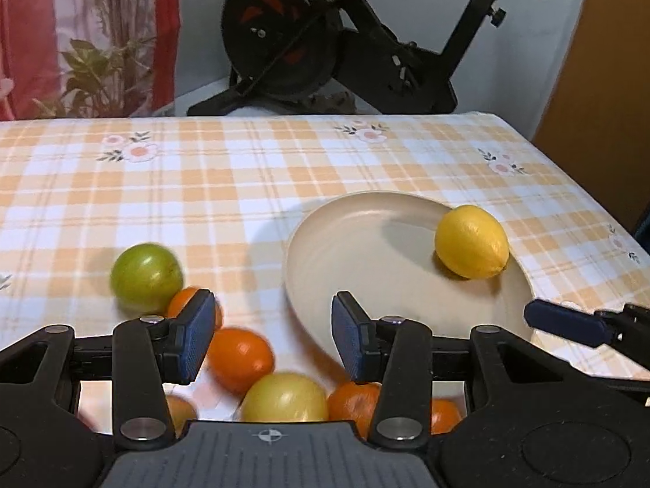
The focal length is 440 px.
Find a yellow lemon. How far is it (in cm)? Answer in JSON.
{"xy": [472, 241], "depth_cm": 29.8}
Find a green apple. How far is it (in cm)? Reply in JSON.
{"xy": [146, 276], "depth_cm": 25.6}
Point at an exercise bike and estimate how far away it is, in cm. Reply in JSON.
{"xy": [338, 36], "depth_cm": 126.5}
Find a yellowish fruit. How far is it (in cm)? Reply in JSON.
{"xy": [286, 398], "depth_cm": 19.7}
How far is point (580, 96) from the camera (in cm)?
67.9
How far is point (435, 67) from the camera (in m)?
1.11
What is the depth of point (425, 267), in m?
0.33
